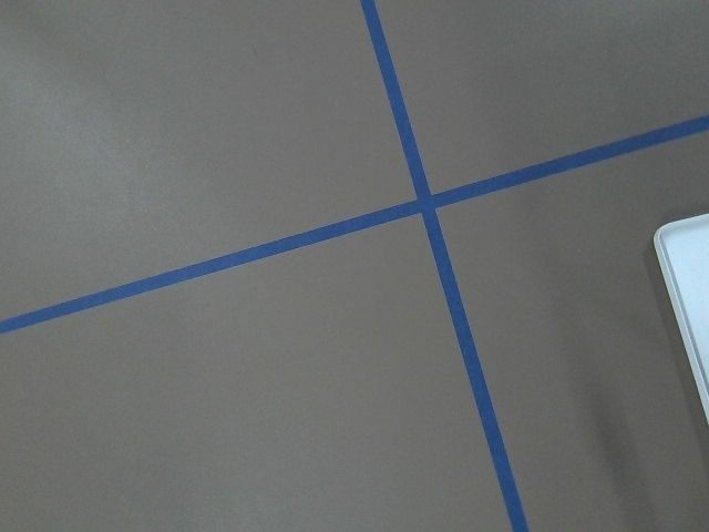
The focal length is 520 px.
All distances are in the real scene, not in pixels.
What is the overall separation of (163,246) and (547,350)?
0.288 meters

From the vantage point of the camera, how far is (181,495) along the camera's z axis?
0.370 m

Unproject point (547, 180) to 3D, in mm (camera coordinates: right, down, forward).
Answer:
(134, -62, 358)

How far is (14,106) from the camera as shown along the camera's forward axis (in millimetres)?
423

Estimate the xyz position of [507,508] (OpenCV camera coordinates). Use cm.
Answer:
(10.1, 15.8, 33.9)

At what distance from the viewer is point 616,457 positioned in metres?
0.333

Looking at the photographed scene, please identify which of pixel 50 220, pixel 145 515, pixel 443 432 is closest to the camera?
pixel 443 432

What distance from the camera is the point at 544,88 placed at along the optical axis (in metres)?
0.365

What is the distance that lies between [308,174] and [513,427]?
22.8 cm

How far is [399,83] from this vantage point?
1.246 ft

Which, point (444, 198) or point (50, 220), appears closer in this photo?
point (444, 198)

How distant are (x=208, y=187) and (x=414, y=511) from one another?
27.5cm

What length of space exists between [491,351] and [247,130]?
0.242 m

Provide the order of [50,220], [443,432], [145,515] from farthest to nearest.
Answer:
1. [50,220]
2. [145,515]
3. [443,432]

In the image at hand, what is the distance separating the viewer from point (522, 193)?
1.179 feet

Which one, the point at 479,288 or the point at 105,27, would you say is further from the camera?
the point at 105,27

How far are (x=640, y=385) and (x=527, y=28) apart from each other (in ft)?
0.851

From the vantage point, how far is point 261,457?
36.5cm

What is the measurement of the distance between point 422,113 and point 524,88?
0.242 ft

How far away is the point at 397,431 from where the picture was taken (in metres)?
0.354

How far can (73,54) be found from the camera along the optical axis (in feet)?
1.378

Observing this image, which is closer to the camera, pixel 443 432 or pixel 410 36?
pixel 443 432

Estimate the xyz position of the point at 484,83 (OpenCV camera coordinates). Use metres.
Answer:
(0.093, -0.133, 0.371)
